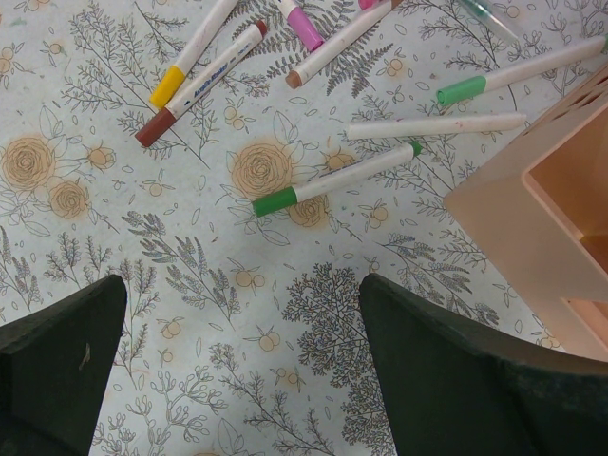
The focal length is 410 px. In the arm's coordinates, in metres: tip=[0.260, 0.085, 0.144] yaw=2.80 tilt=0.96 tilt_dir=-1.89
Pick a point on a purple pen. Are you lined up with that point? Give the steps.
Purple pen: pixel (294, 23)
Where the gripper would land if lowered straight down: (251, 275)
Gap right in the picture ≈ 0.033 m
Gap up in the picture ≈ 0.179 m
Picture right, in the arm's axes = (cos(yaw), sin(yaw)) = (cos(2.80), sin(2.80)) = (-0.942, 0.335)
Picture up, in the arm's axes = (-sin(yaw), cos(yaw)) = (-0.335, -0.942)
Move = gap right × picture right + gap up × picture up = 0.033 × (-0.942, 0.335) + 0.179 × (-0.335, -0.942) = (-0.091, -0.158) m
Target = tip + move = (0.260, 0.085) + (-0.091, -0.158) = (0.169, -0.073) m
Length of the move = √((-0.091)² + (-0.158)²) = 0.182 m
Lined up (within 0.02 m)? 0.182 ≥ 0.02, so no
